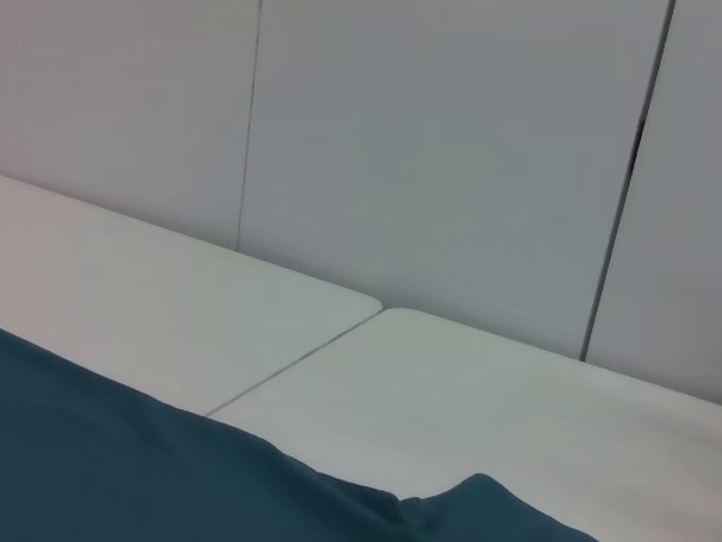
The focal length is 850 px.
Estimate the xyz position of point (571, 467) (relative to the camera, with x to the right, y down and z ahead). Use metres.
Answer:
(0.147, 0.137, 0.598)

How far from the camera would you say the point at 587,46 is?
74.2 cm

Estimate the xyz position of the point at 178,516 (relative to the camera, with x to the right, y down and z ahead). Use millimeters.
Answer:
(-100, 134, 461)

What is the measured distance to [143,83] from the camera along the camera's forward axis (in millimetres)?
950

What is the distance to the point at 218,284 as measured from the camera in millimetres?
831

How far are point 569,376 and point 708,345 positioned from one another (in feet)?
0.399

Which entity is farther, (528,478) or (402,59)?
(402,59)

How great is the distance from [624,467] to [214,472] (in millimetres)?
295

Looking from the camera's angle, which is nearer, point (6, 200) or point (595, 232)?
point (595, 232)

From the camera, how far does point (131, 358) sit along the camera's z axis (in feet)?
2.121

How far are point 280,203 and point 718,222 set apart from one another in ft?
1.405

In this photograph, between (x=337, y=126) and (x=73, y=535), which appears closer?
(x=73, y=535)

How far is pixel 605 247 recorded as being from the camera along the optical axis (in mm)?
771

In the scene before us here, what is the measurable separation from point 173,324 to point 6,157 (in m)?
0.478

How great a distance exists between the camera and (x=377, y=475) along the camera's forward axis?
54.4 centimetres

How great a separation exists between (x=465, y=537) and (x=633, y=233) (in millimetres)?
375

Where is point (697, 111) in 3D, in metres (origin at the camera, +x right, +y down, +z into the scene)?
(0.276, -0.131, 0.715)

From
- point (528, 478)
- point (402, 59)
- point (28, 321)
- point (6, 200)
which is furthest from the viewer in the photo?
point (6, 200)

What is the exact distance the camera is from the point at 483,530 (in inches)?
19.48

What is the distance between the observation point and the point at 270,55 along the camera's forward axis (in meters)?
0.877

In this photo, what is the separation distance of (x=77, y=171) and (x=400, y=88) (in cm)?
42.8

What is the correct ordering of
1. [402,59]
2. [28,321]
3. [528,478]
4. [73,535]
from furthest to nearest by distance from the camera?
[402,59] → [28,321] → [528,478] → [73,535]

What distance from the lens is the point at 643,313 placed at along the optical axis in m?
0.768
